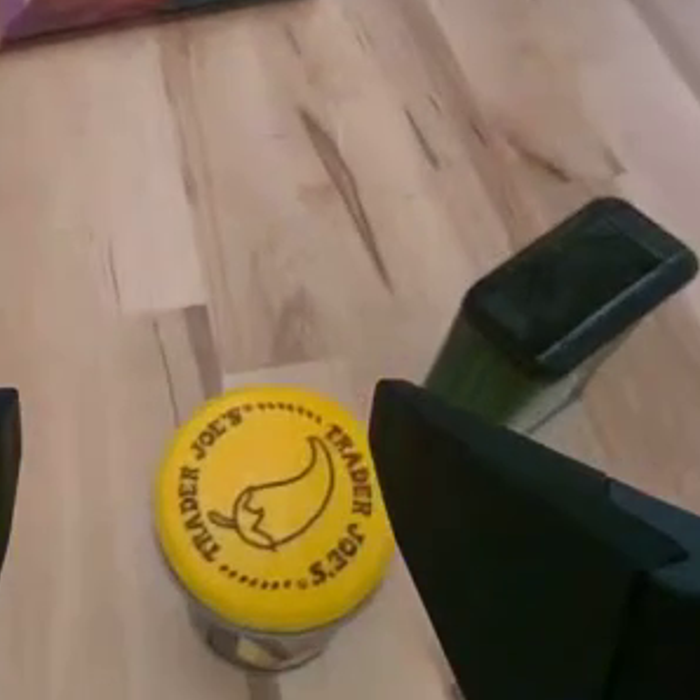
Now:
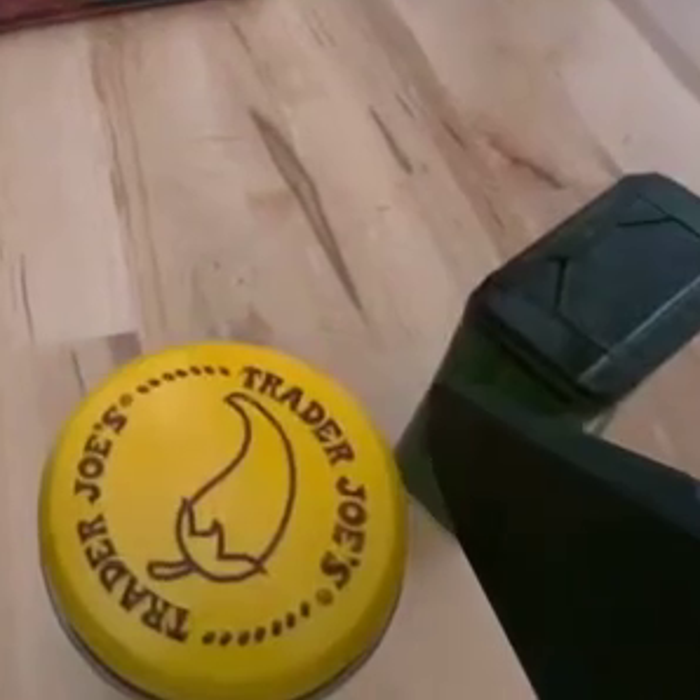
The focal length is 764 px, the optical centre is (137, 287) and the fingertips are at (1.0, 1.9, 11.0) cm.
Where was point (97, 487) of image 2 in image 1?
[204, 451]
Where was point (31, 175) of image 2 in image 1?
[113, 168]
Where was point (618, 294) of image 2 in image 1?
[574, 296]
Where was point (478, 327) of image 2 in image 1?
[468, 318]
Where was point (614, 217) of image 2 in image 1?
[579, 234]
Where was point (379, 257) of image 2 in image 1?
[406, 242]
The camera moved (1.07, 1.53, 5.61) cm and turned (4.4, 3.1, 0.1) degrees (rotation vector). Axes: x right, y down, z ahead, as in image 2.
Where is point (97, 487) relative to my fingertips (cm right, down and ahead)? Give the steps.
Same point in image 1: (204, 451)
Lens distortion: small
With the camera's turn undone = (204, 451) rotated by (-4.4, -3.1, -0.1) degrees = (164, 513)
Parallax in x = 164 − 97 = 67 px
Pixels from centre = 164 − 137 = 27 px
Depth = (focal length × move right − pixels from centre × move ahead) ÷ parallax = (764 × 1.07 − 27 × 5.61) ÷ 67 = (817.48 − 151.47) ÷ 67 = 666.01 ÷ 67 = 9.9 cm
Right of the camera = (x − centre x) × depth ÷ focal length = (97 − 137) × 9.9 ÷ 764 = -0.5 cm
Down from the camera = (y − centre y) × depth ÷ focal length = (487 − 287) × 9.9 ÷ 764 = 2.6 cm
From the fingertips = (right, down, depth) − fingertips = (-0.5, 2.6, 9.9) − (1.0, 1.9, 11.0) = (-1.5, 0.7, -1.1) cm
Would closing now pinch that exact spot? yes
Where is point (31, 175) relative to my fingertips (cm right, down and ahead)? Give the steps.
Same point in image 1: (113, 168)
Lens distortion: small
With the camera's turn undone = (113, 168) rotated by (-4.4, -3.1, -0.1) degrees = (72, 227)
Parallax in y = 227 − 175 = 52 px
Pixels from centre = 227 − 287 = -60 px
Depth = (focal length × move down − pixels from centre × move ahead) ÷ parallax = (764 × 1.53 − (-60) × 5.61) ÷ 52 = (1168.92 − (-336.6)) ÷ 52 = 1505.52 ÷ 52 = 29.0 cm
Right of the camera = (x − centre x) × depth ÷ focal length = (31 − 137) × 29.0 ÷ 764 = -4.0 cm
Down from the camera = (y − centre y) × depth ÷ focal length = (175 − 287) × 29.0 ÷ 764 = -4.3 cm
From the fingertips = (right, down, depth) − fingertips = (-4.0, -4.3, 29.0) − (1.0, 1.9, 11.0) = (-5.0, -6.2, 18.0) cm
Would closing now pinch that exact spot? no
